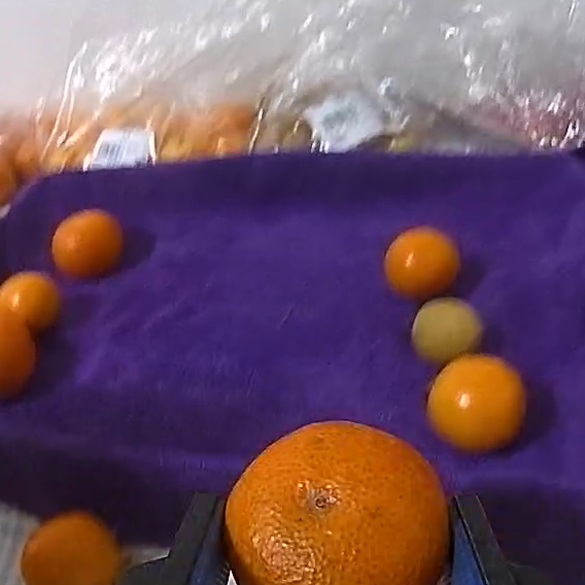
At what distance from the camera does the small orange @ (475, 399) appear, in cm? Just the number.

21.2

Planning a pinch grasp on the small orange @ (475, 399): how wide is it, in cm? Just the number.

3.4

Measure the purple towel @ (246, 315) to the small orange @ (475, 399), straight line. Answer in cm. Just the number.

12.6

